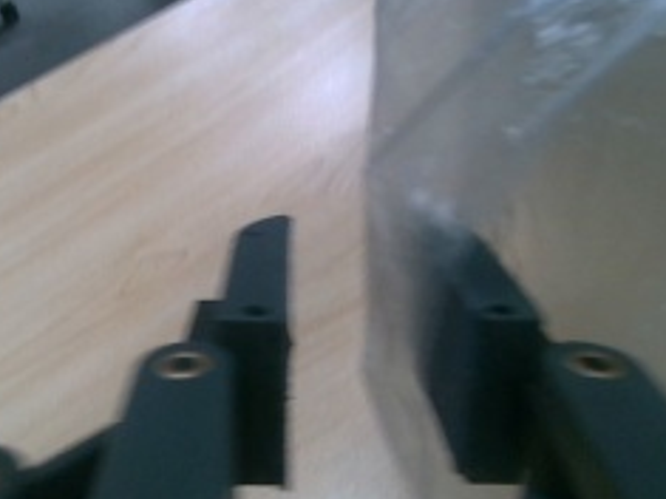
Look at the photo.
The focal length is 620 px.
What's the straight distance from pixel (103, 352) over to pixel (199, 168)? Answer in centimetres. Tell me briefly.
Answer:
roughly 10 cm
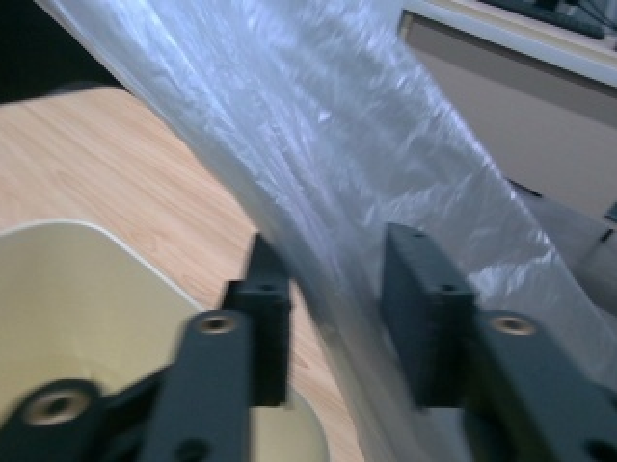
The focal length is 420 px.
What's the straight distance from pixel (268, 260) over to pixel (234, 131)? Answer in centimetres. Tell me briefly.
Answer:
roughly 4 cm
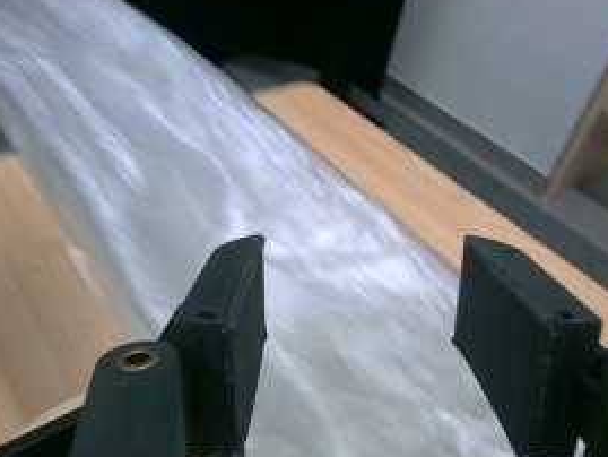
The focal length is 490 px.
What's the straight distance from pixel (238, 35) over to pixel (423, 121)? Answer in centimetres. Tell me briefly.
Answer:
roughly 73 cm
